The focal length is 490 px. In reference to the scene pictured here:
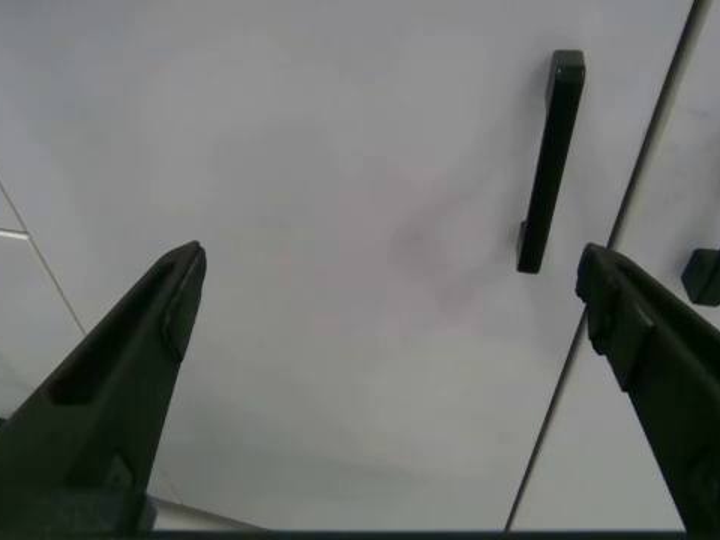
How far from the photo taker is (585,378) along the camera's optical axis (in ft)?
1.013

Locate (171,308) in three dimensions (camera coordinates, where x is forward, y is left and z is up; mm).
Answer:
(100, 38, -8)

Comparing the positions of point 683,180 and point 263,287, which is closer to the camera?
point 683,180

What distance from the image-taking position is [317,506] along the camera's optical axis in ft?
1.700

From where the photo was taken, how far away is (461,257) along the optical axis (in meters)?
0.284

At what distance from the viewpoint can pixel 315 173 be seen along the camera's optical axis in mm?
274

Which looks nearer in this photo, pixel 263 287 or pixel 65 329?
pixel 263 287

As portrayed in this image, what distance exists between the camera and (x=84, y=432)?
0.225ft

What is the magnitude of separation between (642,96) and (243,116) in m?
0.192

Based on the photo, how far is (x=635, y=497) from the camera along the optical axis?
365 millimetres

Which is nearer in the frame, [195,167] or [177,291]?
[177,291]

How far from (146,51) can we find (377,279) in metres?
0.180

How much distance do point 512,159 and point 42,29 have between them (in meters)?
0.257

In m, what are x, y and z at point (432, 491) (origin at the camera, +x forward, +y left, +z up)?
(0.438, -0.065, -0.198)

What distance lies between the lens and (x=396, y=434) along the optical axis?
403mm

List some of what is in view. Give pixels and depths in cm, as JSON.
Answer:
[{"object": "cabinet doors", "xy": [332, 225], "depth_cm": 29.4}]

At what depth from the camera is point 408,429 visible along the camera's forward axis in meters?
0.395

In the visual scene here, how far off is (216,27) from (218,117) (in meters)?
0.047
